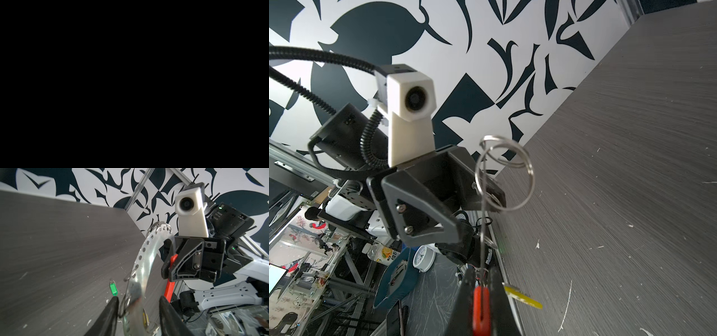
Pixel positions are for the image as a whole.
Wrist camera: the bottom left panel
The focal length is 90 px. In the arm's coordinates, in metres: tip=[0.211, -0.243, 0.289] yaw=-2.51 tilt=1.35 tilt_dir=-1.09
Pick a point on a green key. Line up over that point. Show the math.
Green key: at (113, 289)
Where the gripper would land: (137, 302)
Offset right in the image ≈ 0.071 m (measured parallel to the ground, though from here the point appears left of the landing spot)
Offset up in the image ≈ 0.140 m
Image right, in the arm's axes = (cos(yaw), sin(yaw)) = (cos(-2.51), sin(-2.51)) = (-0.807, -0.590)
Image up, in the arm's axes = (-sin(yaw), cos(yaw)) = (0.590, -0.807)
Move = offset right · image right + offset up · image up = 0.071 · (-0.807, -0.590) + 0.140 · (0.590, -0.807) = (0.025, -0.155) m
New position = tip + move = (0.211, -0.243) + (0.025, -0.155) = (0.236, -0.398) m
Length of the move = √(0.025² + (-0.155)²) = 0.157 m
Lined up to begin with (within 0.02 m)? 0.157 ≥ 0.02, so no
